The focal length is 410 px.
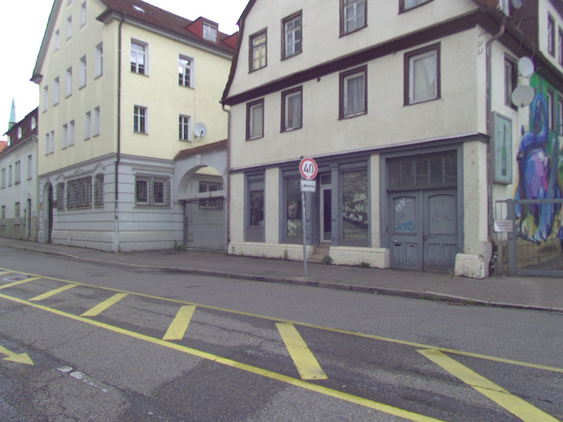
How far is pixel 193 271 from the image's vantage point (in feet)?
41.4

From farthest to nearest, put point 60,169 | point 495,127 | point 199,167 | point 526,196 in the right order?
1. point 60,169
2. point 199,167
3. point 526,196
4. point 495,127

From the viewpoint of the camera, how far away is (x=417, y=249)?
12201mm

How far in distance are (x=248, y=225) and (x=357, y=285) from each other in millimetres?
7876

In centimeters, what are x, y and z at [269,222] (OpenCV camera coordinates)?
(-48, 44, 1590)

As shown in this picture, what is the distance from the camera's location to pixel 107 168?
18.9 m

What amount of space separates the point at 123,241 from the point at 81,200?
5.29 m

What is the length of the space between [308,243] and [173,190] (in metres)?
9.23

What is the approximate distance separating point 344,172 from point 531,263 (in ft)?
19.1

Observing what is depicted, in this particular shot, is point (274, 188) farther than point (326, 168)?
Yes

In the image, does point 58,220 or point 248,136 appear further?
point 58,220

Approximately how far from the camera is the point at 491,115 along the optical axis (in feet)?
37.3

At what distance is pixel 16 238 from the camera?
30.3 m

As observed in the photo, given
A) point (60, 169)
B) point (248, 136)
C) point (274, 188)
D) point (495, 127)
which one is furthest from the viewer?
point (60, 169)

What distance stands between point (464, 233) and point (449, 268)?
1084 mm

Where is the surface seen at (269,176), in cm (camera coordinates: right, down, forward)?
(-49, -133, 1598)

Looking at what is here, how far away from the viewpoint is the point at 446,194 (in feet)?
38.4

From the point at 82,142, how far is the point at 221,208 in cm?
812

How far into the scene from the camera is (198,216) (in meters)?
21.8

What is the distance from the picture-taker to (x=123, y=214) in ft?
61.5

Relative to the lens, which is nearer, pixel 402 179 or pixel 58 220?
pixel 402 179

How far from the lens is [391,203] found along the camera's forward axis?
41.9 ft

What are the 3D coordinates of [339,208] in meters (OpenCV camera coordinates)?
(1.94, -0.08, 13.93)
